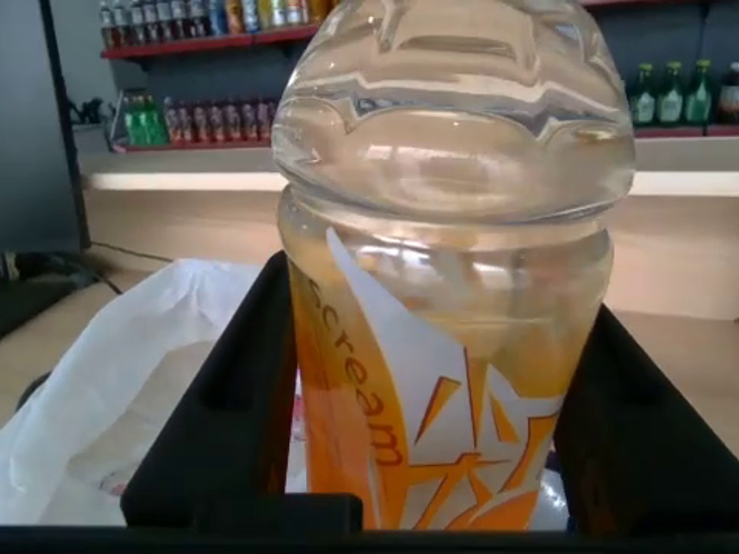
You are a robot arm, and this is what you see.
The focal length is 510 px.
Input: Please give distance of pixel column 22, row 208 from pixel column 153, row 54.
A: 736 cm
B: 457 cm
C: 283 cm
D: 176 cm
Output: D: 176 cm
Input: Compare the depth of pixel column 260, row 43 and pixel column 22, row 208. Which is farther?
A: pixel column 22, row 208
B: pixel column 260, row 43
Output: B: pixel column 260, row 43
Input: Give me the range from the camera to pixel column 50, row 280.
A: 42 cm
B: 74 cm
C: 23 cm
Output: B: 74 cm
Input: please estimate depth for pixel column 13, row 97
A: 25 cm
B: 55 cm
C: 37 cm
Output: B: 55 cm
Input: Need depth of pixel column 63, row 459 from the camera.
A: 54 cm
B: 37 cm
Output: B: 37 cm
